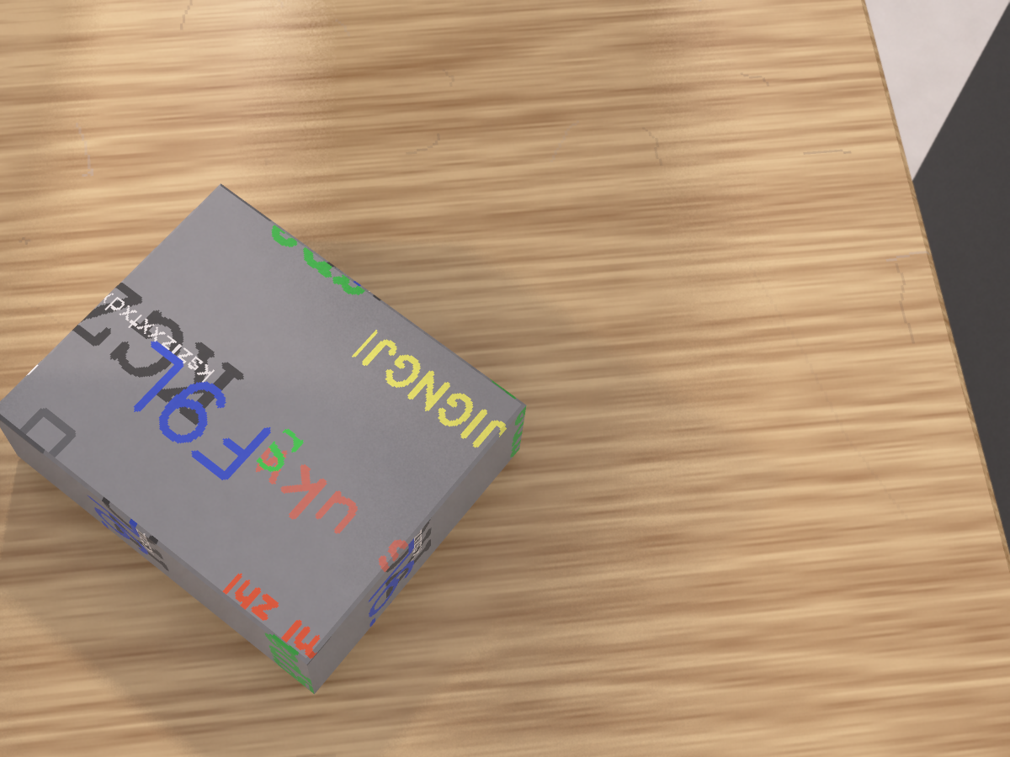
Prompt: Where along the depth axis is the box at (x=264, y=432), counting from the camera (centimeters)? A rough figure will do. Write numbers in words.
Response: Thirty-four centimetres

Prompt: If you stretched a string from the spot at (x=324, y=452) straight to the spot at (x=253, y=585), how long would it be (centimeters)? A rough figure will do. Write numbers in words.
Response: Three centimetres

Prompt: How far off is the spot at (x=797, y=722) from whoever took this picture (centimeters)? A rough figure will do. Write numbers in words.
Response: Thirty-four centimetres

